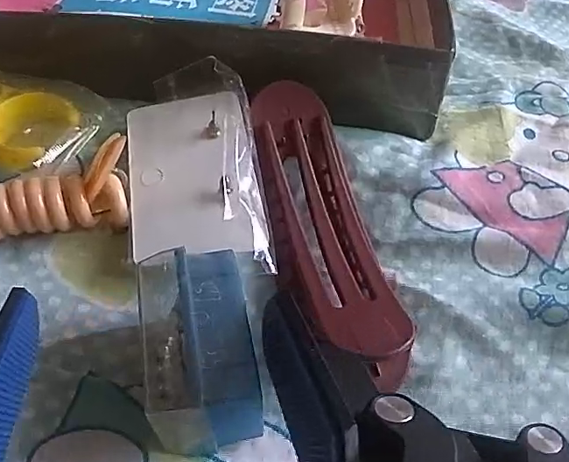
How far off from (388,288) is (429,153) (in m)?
0.066

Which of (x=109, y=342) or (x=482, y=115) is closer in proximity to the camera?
(x=109, y=342)

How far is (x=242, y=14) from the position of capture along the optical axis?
262mm

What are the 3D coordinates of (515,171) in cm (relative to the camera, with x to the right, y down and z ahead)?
(8.9, -1.9, 19.0)

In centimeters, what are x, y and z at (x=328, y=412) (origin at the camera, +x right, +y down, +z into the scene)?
(0.8, 2.9, 8.3)

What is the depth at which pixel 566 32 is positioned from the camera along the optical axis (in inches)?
10.88

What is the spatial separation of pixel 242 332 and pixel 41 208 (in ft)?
0.253

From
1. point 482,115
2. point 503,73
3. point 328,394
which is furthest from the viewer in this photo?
point 503,73

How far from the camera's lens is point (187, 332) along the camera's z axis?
0.384 feet

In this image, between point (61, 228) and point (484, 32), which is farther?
point (484, 32)

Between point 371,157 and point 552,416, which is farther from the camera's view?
point 371,157

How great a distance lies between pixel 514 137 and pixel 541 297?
0.239ft

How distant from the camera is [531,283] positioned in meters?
0.163

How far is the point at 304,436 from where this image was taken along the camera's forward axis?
0.298 feet

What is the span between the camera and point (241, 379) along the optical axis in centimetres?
11.1

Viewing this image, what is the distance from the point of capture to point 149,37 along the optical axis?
18.3 cm

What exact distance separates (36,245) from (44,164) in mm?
30

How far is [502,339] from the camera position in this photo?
15.1cm

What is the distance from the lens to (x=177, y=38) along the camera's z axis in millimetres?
182

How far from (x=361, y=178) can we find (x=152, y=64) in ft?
0.289

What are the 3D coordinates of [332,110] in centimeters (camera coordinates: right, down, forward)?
(1.9, -4.4, 19.7)

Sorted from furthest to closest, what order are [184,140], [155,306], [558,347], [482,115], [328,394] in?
[482,115] → [184,140] → [558,347] → [155,306] → [328,394]

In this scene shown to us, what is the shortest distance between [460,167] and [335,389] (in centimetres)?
12.6
